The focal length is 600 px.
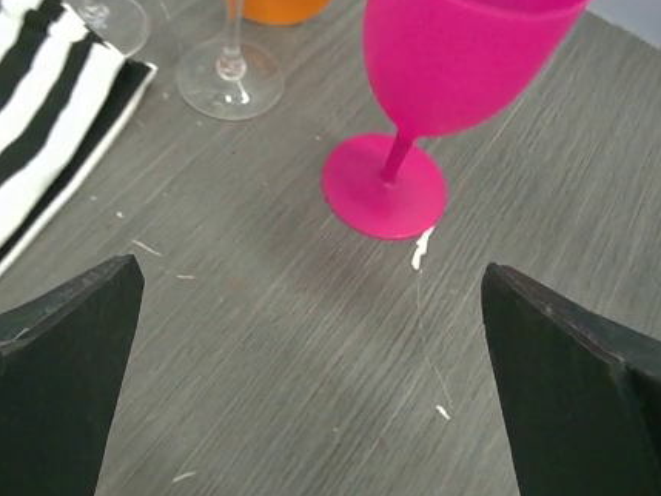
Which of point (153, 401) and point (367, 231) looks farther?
point (367, 231)

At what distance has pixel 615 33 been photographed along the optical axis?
1.529ft

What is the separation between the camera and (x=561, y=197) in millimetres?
377

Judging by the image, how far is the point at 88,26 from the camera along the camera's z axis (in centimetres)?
36.3

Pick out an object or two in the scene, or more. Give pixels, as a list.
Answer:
- pink wine glass (481,3)

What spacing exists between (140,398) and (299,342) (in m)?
0.078

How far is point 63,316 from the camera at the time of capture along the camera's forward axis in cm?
10.5

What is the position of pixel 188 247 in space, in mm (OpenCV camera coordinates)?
(-75, -1, 317)

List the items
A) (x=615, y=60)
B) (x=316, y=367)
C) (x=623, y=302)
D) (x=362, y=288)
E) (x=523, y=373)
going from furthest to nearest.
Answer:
(x=615, y=60), (x=623, y=302), (x=362, y=288), (x=316, y=367), (x=523, y=373)

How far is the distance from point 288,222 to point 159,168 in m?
0.079

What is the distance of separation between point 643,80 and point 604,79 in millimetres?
32

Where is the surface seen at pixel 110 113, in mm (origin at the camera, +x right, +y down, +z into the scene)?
(-125, -76, 335)

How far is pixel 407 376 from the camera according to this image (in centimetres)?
30.5

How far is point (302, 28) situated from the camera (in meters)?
0.410

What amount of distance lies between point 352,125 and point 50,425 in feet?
0.989

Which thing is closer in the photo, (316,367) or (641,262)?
(316,367)

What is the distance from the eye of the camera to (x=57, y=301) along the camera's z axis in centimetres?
11.1

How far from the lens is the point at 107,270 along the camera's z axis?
0.132 meters
